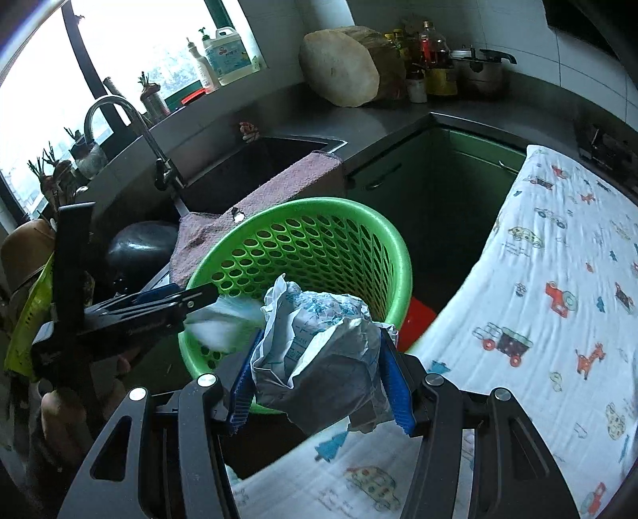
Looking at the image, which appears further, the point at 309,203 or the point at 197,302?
the point at 309,203

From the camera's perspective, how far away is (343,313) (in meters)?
0.109

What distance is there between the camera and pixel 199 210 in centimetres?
67.6

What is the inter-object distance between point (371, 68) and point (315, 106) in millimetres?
355

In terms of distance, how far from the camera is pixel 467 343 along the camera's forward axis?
0.548 feet

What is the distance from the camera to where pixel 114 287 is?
0.401 metres

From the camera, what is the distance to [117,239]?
44.8cm

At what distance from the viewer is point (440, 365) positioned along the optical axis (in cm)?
16.5

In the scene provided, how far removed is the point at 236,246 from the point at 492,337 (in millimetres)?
330

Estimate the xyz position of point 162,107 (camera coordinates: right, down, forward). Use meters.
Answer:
(-0.518, -0.545, 0.556)

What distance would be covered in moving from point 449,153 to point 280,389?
730 mm

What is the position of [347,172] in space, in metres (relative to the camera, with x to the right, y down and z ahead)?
(0.056, -0.193, 0.448)

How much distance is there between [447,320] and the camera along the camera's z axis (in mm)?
186

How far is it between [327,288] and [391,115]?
50.5cm

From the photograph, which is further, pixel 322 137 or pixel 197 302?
pixel 322 137

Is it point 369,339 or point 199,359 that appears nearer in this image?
point 369,339

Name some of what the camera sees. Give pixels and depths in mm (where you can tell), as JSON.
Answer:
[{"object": "printed cloth", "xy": [558, 279]}, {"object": "faucet", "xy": [151, 141], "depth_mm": 500}]

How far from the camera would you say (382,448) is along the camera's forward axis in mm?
139
